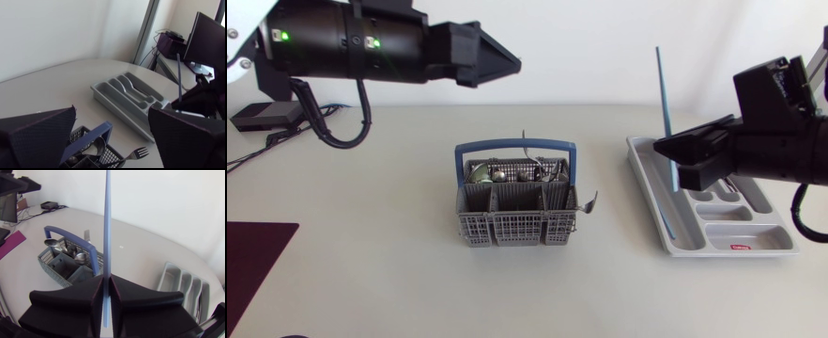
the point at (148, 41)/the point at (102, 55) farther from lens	the point at (148, 41)
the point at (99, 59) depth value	98.7 centimeters
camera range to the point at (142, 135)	53.0 centimeters
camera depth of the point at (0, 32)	45.0 centimeters
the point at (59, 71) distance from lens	75.6 centimeters
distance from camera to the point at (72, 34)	78.3 centimeters
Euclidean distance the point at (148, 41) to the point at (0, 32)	138.3 centimeters
